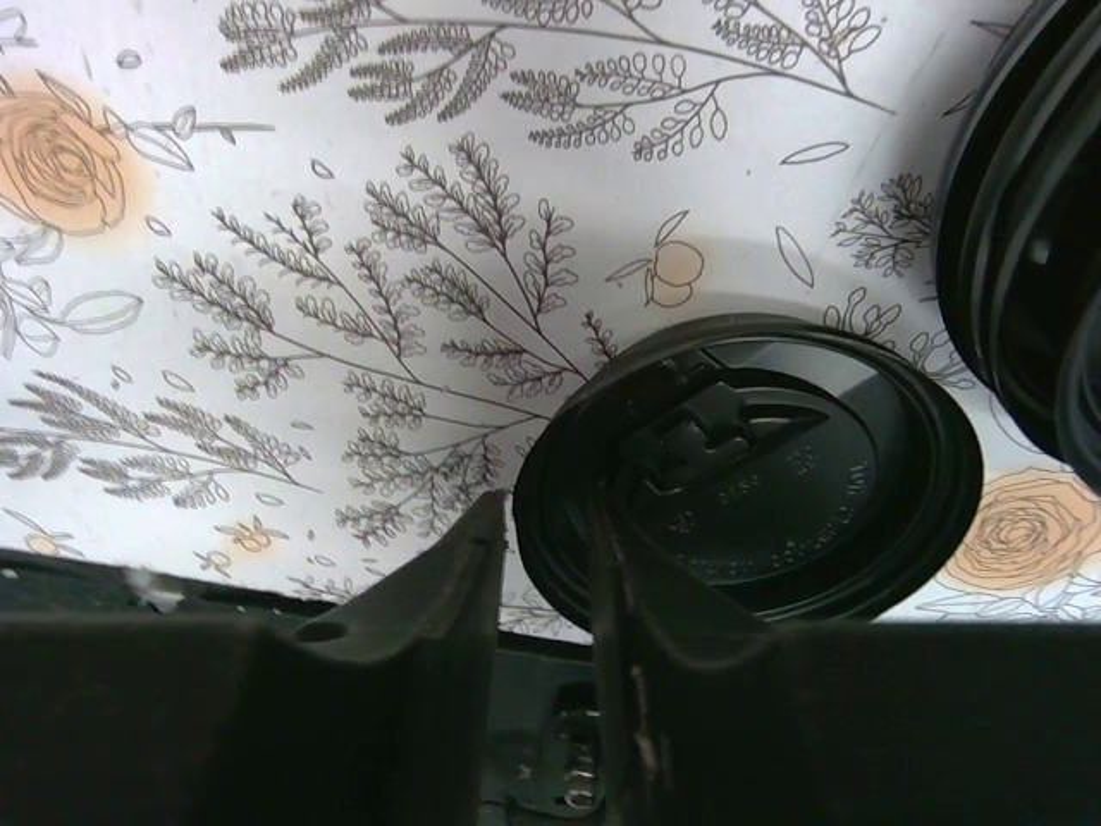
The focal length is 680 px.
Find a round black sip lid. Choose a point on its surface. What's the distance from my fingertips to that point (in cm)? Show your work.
Where the fingertips would meet: at (544, 507), depth ≈ 14.9 cm
Round black sip lid: at (775, 474), depth ≈ 14.5 cm
Ahead = object depth − fingertip depth = 14.5 − 14.9 = -0.4 cm
Right of the fingertips ≈ 4.9 cm
Down from the fingertips ≈ -0.8 cm
Total distance = √(ahead² + right² + down²) = √((-0.4)² + 4.9² + (-0.8)²) = 5.0 cm
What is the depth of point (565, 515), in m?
0.153
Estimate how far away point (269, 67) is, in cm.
11.5
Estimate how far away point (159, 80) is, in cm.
11.8
